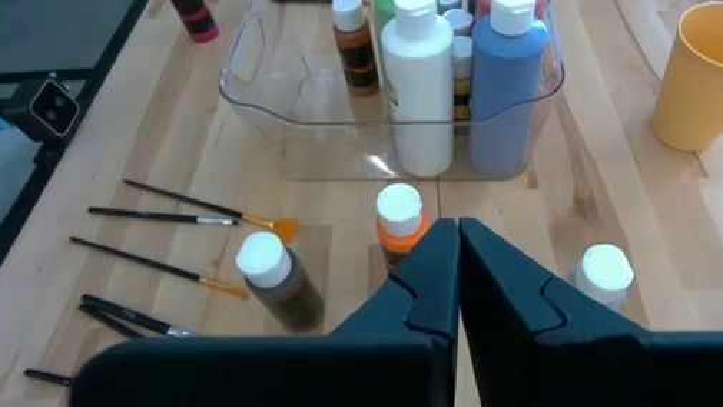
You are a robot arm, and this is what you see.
Which way would a fan aimed from the white-capped small paint bottle at (600, 275) at the white cap at (262, 258) push the air, left or right as seen by the camera? -> left
Is the white-capped small paint bottle at (600, 275)'s center x pixel coordinate less than the white cap at (262, 258)'s? -> no
